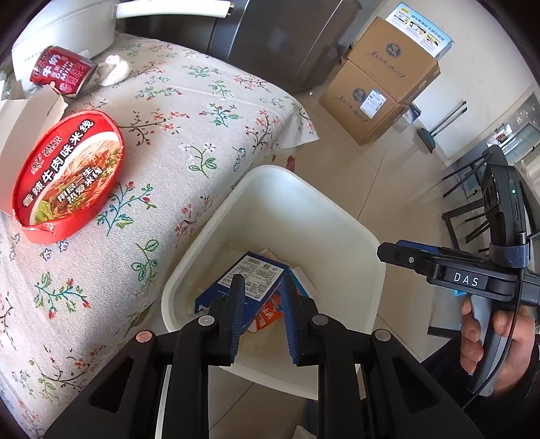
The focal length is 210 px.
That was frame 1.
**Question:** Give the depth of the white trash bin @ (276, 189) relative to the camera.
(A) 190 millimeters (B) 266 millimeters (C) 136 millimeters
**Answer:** (B) 266 millimeters

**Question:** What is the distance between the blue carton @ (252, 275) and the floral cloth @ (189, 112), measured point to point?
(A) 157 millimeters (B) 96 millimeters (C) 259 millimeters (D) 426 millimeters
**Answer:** (C) 259 millimeters

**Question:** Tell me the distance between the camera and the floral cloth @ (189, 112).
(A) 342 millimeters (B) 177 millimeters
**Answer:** (B) 177 millimeters

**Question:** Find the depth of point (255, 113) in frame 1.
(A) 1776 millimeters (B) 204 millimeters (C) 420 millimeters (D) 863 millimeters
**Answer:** (B) 204 millimeters

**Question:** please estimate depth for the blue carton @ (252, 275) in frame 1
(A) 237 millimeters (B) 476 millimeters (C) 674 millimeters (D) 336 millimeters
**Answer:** (D) 336 millimeters

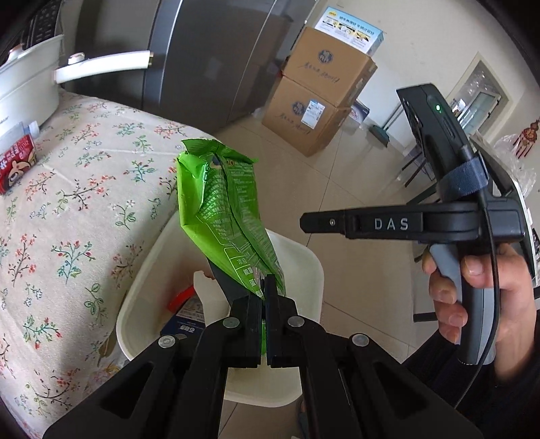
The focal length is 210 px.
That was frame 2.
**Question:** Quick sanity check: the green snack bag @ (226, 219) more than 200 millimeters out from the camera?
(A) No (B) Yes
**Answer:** (A) No

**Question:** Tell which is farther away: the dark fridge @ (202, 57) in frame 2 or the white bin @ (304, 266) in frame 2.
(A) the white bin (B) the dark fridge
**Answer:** (B) the dark fridge

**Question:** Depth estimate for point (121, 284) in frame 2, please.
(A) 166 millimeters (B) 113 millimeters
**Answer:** (A) 166 millimeters

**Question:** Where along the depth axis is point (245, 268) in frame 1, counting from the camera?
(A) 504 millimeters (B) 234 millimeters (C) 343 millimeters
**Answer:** (C) 343 millimeters

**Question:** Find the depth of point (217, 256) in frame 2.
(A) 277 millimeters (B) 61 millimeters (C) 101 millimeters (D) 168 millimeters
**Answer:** (C) 101 millimeters

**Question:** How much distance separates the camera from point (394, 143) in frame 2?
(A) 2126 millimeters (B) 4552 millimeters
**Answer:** (A) 2126 millimeters

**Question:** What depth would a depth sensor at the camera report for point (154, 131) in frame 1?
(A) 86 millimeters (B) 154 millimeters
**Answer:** (B) 154 millimeters

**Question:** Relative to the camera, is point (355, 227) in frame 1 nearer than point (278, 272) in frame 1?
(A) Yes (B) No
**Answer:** (A) Yes

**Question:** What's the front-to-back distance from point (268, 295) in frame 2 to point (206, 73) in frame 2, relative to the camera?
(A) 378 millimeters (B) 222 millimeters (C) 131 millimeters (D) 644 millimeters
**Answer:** (A) 378 millimeters

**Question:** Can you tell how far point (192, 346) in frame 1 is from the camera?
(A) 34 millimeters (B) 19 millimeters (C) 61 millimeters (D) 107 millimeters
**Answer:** (C) 61 millimeters

